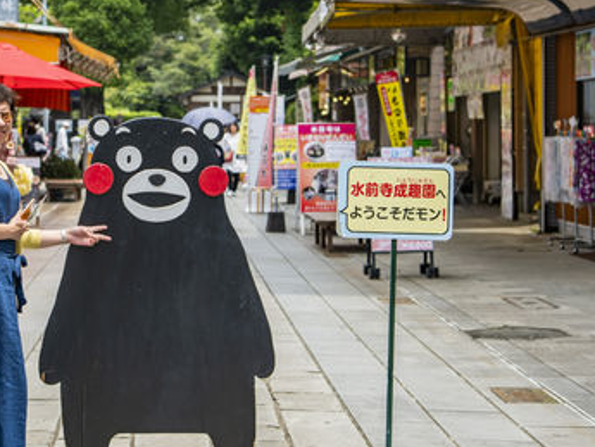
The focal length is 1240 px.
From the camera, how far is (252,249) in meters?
17.2

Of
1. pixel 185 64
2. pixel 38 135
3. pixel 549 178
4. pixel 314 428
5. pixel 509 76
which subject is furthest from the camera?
pixel 185 64

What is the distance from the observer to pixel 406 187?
18.3 feet

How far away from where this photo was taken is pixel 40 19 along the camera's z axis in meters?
43.7

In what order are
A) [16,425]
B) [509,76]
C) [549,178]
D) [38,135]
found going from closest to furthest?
[16,425], [549,178], [509,76], [38,135]

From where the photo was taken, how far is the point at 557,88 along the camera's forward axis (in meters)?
19.0

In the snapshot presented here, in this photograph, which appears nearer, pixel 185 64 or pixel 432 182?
pixel 432 182

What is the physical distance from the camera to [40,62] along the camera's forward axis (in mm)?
17167

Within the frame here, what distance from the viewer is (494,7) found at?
19635 mm

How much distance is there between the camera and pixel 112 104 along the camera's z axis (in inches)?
2528

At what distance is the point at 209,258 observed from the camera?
17.8 feet

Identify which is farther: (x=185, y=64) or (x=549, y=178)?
(x=185, y=64)

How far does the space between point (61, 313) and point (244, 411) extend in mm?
910

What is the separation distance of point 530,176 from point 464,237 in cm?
310

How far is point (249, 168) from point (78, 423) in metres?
17.7

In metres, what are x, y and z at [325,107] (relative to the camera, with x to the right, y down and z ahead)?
(1.00, -4.21, 45.10)

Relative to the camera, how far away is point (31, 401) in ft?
24.3

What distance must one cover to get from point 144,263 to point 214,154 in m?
0.57

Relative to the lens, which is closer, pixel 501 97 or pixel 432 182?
pixel 432 182

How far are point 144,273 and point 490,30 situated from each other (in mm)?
18217

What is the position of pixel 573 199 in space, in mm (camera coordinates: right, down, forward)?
(3580, -325, 16459)

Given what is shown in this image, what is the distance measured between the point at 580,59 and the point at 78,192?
503 inches

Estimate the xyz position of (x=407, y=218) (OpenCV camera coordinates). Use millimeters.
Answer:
(490, -25, 5585)
